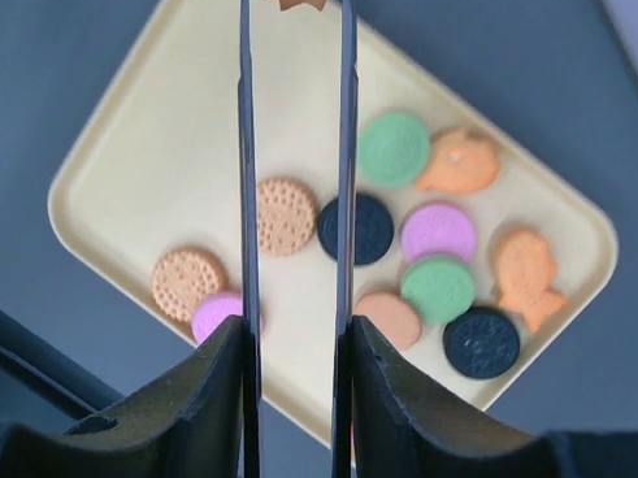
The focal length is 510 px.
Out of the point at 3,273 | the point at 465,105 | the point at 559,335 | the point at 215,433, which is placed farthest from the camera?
the point at 3,273

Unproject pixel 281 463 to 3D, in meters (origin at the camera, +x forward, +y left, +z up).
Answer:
(0.357, 0.027, -0.160)

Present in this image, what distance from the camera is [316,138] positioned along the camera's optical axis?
1.020 feet

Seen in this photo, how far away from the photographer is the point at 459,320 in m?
0.309

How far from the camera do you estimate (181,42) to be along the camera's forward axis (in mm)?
309

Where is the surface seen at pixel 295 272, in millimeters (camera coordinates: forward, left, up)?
(327, 15, -21)

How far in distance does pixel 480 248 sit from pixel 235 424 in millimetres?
236

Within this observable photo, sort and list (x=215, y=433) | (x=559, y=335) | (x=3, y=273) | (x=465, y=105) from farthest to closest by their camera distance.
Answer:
(x=3, y=273) → (x=559, y=335) → (x=465, y=105) → (x=215, y=433)

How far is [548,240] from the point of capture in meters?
0.306

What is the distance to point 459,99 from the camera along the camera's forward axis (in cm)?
28.9

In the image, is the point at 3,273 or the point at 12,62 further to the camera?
the point at 3,273

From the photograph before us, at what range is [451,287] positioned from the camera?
0.996 feet

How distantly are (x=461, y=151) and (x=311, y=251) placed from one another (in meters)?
0.108

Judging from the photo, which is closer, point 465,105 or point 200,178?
point 465,105

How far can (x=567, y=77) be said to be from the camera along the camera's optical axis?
29.3cm

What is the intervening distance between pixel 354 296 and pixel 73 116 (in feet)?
0.704

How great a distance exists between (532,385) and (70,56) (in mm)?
361

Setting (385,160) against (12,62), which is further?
(12,62)

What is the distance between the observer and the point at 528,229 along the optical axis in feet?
0.997

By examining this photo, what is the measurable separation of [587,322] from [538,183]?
9.4 centimetres

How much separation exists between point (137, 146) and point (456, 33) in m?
0.205

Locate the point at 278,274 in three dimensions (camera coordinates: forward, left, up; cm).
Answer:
(32.9, 2.6, -2.3)

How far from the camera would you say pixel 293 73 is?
1.004 feet
